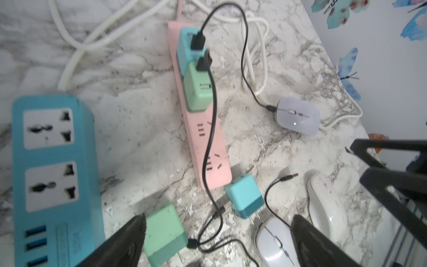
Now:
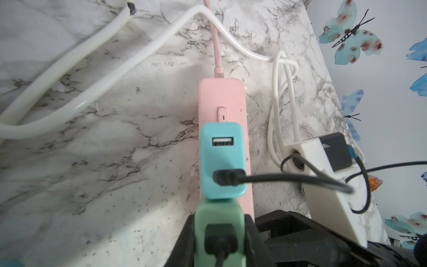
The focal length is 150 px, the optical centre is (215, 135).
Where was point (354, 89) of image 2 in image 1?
[348, 49]
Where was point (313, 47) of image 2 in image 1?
[299, 14]
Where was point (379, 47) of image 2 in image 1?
[366, 3]
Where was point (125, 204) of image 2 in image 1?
[139, 97]
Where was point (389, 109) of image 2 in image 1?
[384, 60]
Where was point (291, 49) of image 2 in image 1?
[272, 16]
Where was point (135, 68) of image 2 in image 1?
[144, 26]
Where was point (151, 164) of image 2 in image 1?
[154, 80]
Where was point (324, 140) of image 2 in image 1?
moved
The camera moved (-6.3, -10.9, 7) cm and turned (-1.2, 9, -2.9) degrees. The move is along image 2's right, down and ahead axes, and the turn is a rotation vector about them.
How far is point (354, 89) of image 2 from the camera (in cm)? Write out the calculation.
Match in image 1: (348, 49)
Lens distortion: small
With the camera's turn undone = (348, 49) rotated by (1.2, -9, 2.9) degrees = (316, 61)
Shift in x = 316 - 354 = -38 px
Pixels from centre = 316 - 215 = 101 px
Depth = (focal length * move right - pixels from centre * move ahead) / shift = (150 * (-6.3) - 101 * 7) / (-38) = (-945 - 707) / (-38) = -1652 / (-38) = 43.5 cm
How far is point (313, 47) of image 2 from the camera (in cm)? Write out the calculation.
Match in image 1: (299, 14)
Lens distortion: small, but non-square pixels can throw off triangulation
Estimated depth ≈ 37.2 cm
